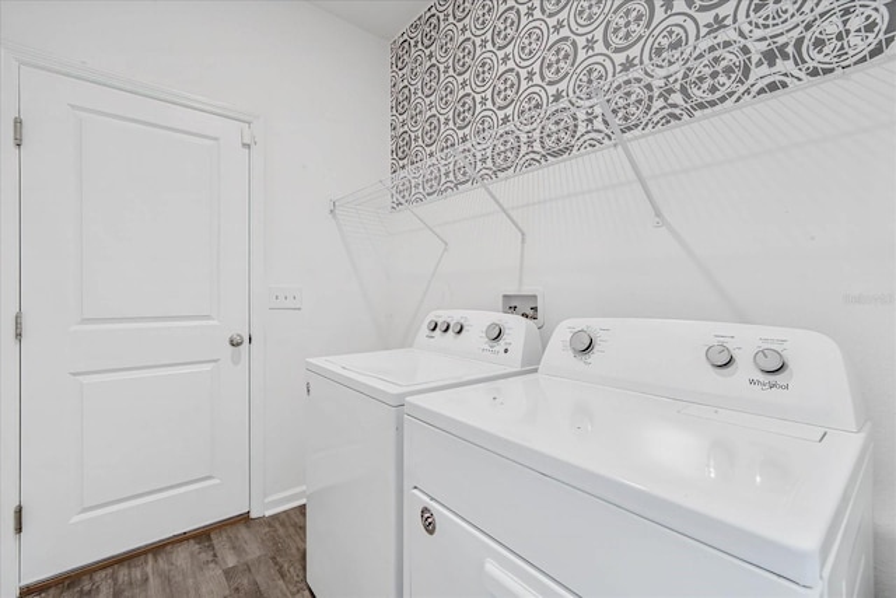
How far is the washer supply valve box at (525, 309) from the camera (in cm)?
158.3
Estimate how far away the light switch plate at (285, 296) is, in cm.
208.6
